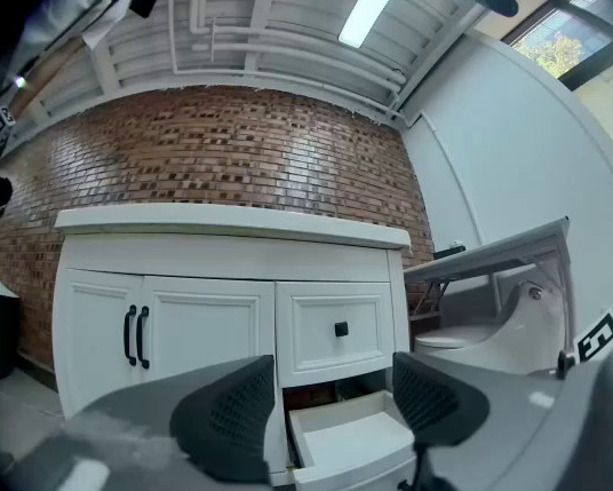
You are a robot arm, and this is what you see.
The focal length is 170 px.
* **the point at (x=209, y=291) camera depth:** 32 centimetres
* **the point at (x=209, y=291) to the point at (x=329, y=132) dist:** 133 centimetres
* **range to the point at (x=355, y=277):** 39 centimetres
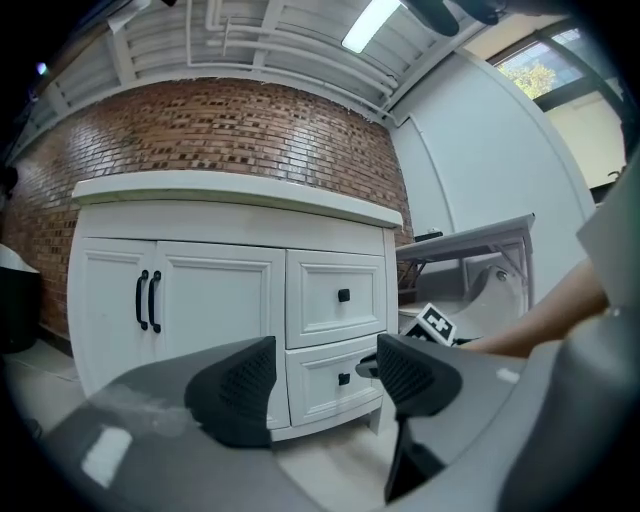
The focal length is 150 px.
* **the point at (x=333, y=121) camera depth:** 103 centimetres
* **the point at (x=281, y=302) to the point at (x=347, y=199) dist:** 29 centimetres
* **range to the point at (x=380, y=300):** 41 centimetres
